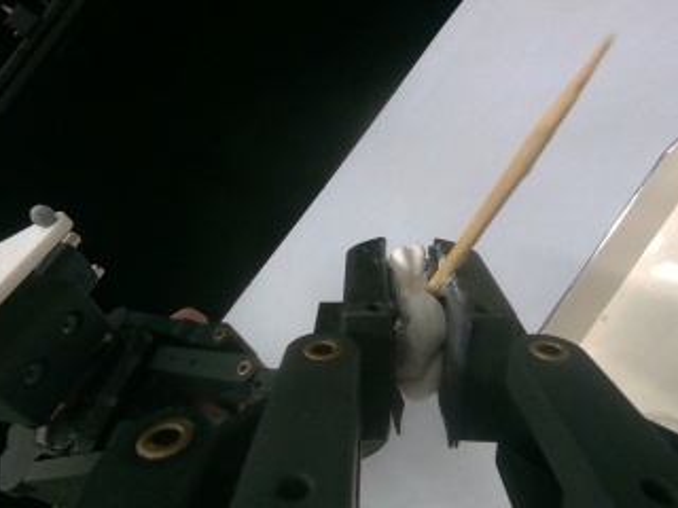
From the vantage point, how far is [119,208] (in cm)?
93.2

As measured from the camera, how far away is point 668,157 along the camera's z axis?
0.188 m

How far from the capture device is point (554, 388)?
61 mm

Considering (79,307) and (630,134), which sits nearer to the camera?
(79,307)

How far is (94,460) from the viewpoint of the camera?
0.486ft

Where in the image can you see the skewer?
[524,159]

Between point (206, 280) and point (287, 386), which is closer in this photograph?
point (287, 386)

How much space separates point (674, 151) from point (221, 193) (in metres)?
0.848

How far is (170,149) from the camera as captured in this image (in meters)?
0.902

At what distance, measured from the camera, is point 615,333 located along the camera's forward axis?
0.183m

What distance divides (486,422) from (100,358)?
0.467ft

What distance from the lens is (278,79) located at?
2.894ft

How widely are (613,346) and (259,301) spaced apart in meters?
0.327

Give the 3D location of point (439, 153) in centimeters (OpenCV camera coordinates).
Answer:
(7.9, -7.8, 35.5)

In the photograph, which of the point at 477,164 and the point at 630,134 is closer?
the point at 630,134

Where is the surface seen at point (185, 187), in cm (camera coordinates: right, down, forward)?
(-30.3, -13.2, 93.0)

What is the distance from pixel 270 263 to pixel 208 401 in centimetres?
31.7

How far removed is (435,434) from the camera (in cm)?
22.4
